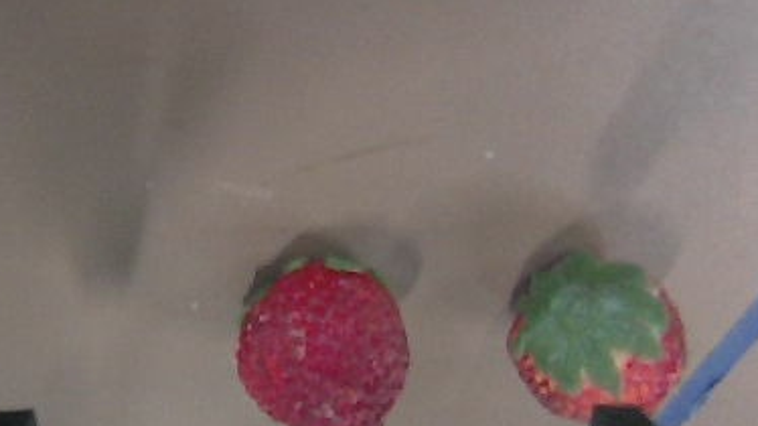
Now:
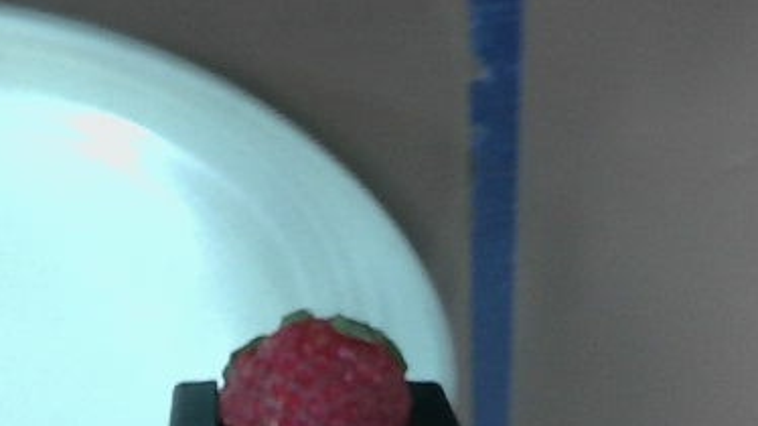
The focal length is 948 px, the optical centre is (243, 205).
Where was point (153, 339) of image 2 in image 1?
out of view
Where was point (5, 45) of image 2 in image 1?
out of view
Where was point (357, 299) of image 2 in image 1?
out of view
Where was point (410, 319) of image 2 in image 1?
out of view
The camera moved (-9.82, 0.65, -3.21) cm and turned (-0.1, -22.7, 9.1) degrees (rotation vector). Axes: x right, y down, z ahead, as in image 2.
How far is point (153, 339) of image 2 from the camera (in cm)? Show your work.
Same point in image 1: out of view, so can't triangulate
Depth by eye ≈ 22.3 cm
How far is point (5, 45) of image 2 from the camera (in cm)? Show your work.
Same point in image 1: out of view, so can't triangulate
Depth by eye ≈ 16.2 cm
